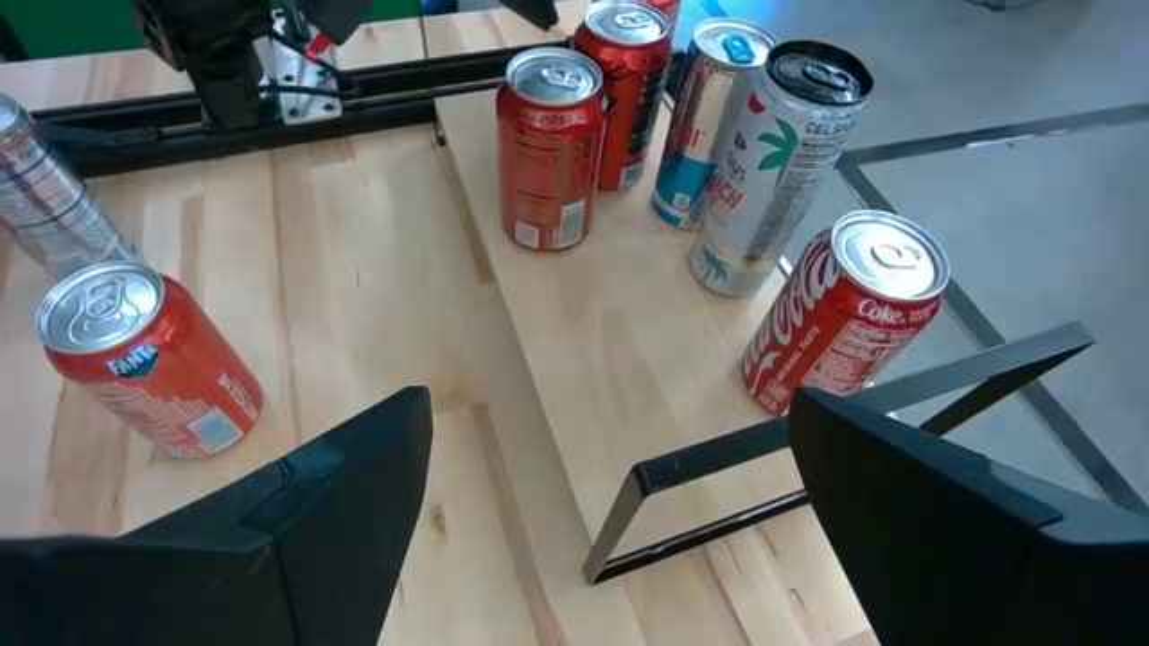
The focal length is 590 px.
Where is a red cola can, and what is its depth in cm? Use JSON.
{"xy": [552, 117], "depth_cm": 32.0}
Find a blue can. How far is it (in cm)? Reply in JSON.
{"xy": [731, 43], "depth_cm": 33.6}
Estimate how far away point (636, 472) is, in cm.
18.7
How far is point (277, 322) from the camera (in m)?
0.417
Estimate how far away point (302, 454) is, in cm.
7.7
